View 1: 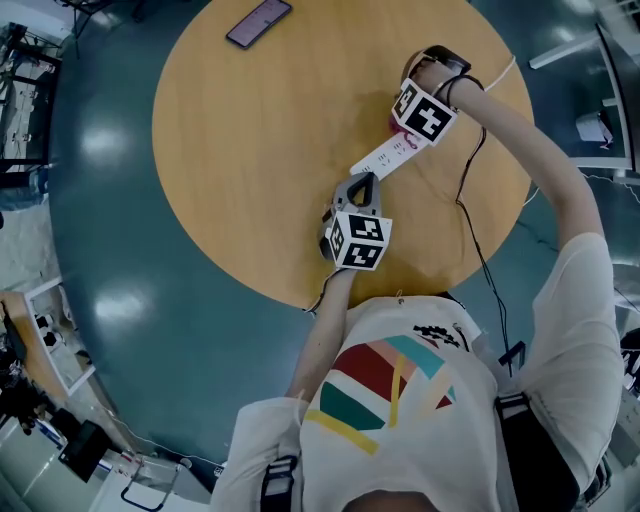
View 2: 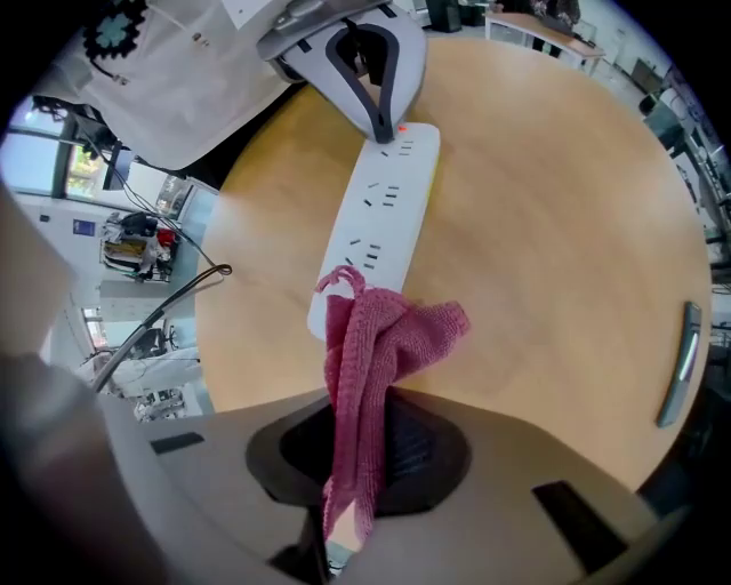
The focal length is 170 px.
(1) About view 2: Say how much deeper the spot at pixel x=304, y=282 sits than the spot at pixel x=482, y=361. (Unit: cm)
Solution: 6.0 cm
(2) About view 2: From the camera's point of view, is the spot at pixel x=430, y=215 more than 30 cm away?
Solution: No
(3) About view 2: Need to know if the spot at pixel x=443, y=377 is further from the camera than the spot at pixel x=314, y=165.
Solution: No
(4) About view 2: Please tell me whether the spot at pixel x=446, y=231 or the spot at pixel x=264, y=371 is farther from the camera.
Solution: The spot at pixel x=264, y=371
